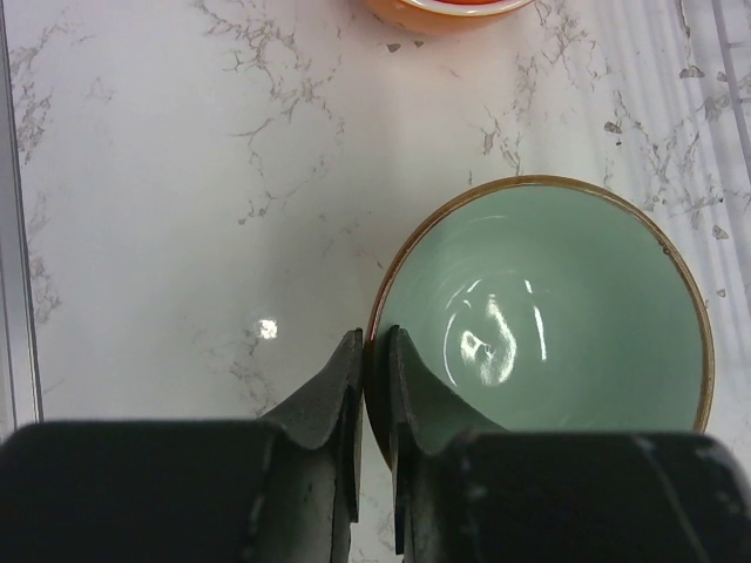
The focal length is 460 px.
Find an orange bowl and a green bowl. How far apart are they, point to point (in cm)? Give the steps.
Orange bowl: pixel (424, 17), depth ≈ 18.4 cm
Green bowl: pixel (538, 292), depth ≈ 17.2 cm
Difference in the image plane ≈ 11.9 cm
Depth difference = 18.4 - 17.2 = 1.2 cm
Straight-line distance = sqrt(difference in the image plane^2 + depth difference^2) = sqrt(11.9^2 + 1.2^2) = 12.0 cm
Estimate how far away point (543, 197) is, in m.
0.153
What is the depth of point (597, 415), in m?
0.166
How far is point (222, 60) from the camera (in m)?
0.215
